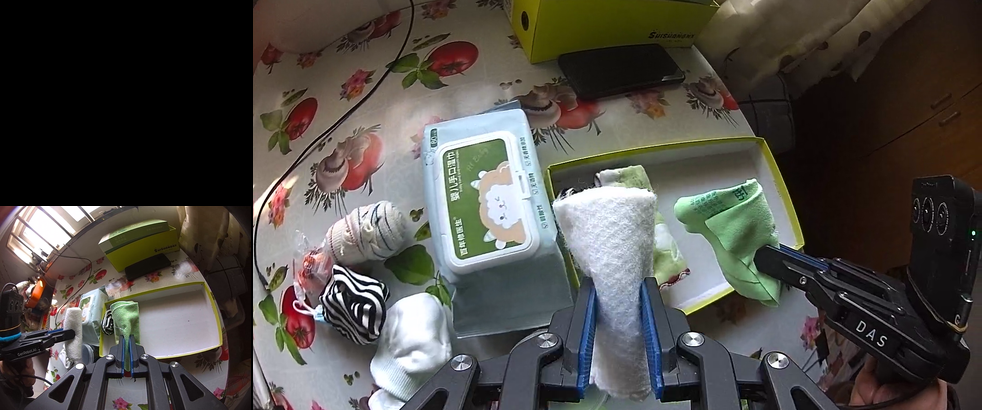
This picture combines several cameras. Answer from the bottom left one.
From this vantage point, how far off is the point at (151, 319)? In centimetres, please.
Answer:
roughly 23.0 cm
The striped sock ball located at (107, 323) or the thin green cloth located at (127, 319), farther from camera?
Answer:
the striped sock ball
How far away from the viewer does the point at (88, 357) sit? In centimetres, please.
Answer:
roughly 20.1 cm
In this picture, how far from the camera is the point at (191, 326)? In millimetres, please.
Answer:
roughly 178 mm
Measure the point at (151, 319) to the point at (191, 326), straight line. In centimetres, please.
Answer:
roughly 10.0 cm
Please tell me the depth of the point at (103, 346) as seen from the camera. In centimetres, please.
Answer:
roughly 23.7 cm
